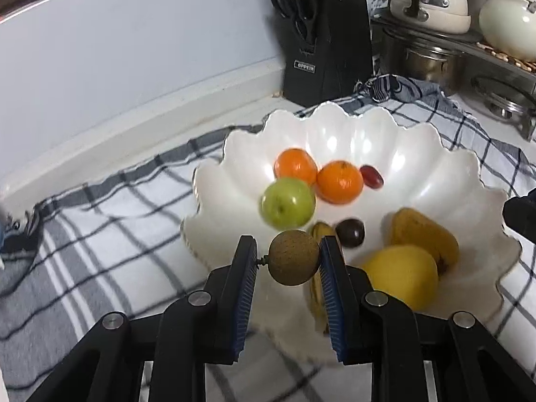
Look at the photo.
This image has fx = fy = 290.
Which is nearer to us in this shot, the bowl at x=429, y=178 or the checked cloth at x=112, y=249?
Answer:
checked cloth
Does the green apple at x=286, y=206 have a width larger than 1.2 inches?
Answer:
Yep.
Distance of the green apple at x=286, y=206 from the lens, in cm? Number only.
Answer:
25.3
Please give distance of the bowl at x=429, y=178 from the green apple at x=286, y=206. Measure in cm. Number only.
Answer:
16.8
